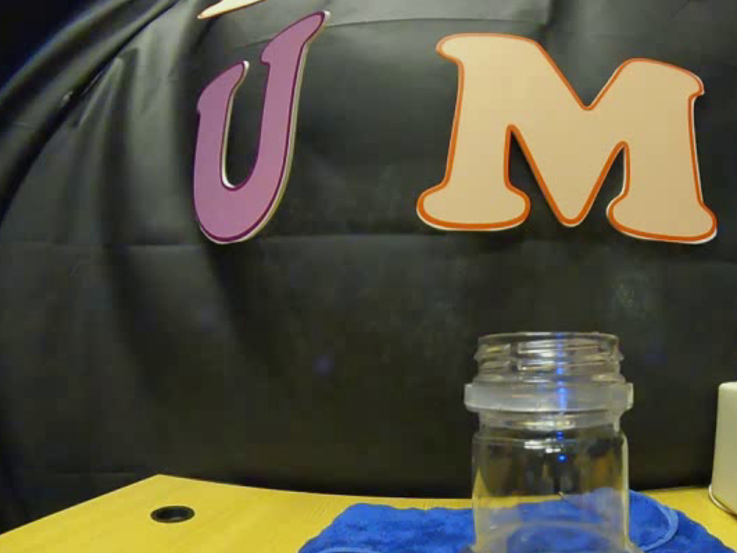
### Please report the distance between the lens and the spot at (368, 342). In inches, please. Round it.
19

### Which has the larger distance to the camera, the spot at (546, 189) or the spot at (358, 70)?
spot at (358, 70)

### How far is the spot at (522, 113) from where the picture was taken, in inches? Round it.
18

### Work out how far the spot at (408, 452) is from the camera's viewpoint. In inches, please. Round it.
18

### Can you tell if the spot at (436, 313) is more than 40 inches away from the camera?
No

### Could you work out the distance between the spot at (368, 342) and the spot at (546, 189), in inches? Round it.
10

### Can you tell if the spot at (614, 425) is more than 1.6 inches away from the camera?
Yes

